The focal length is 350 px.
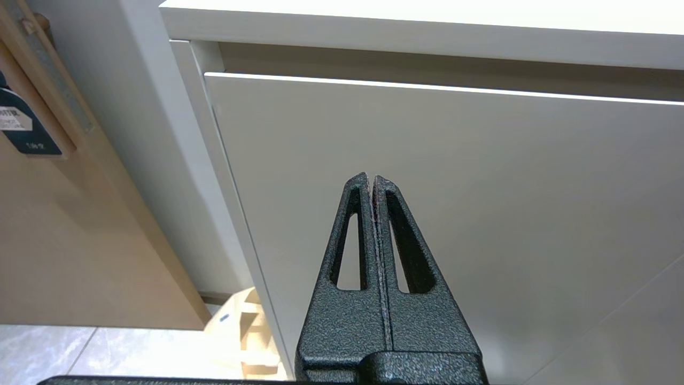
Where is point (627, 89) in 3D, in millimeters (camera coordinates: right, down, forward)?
(166, -63, 201)

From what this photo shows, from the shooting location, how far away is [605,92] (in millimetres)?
204

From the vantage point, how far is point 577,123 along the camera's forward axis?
211mm

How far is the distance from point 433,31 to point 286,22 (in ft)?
0.266

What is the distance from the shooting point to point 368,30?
0.189m

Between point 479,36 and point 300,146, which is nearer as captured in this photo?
point 479,36

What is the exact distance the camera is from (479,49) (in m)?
0.189

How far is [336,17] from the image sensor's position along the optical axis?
0.188 m

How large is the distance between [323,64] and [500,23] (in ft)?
0.333

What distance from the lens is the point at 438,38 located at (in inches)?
7.36

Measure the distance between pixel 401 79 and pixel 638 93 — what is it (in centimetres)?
13.8

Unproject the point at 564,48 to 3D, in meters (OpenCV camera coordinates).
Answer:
(0.117, -0.079, 0.182)

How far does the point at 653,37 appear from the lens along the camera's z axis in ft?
0.575

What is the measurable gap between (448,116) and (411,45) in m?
0.052

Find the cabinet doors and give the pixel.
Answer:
[455,213]

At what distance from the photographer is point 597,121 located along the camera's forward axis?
0.209m
